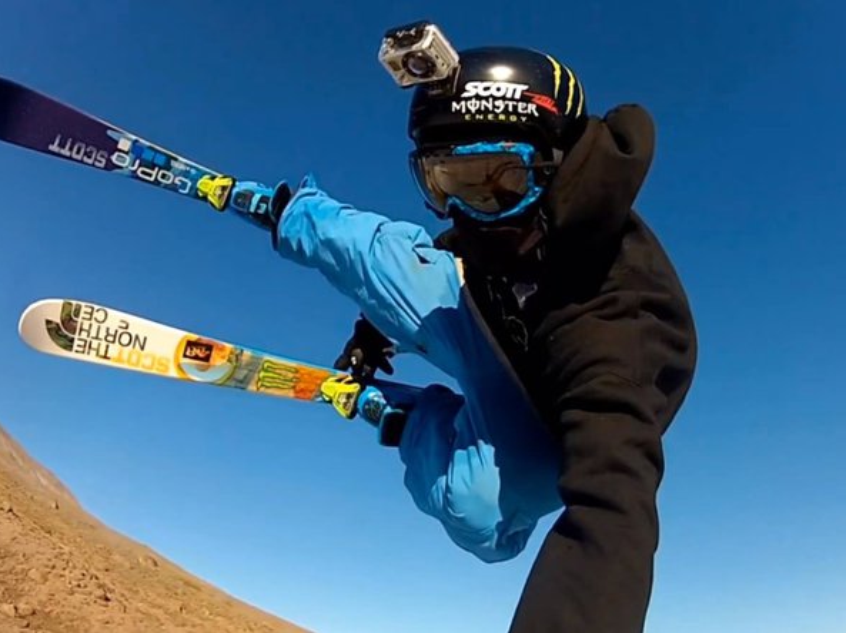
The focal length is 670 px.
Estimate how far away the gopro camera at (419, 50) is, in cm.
69.6
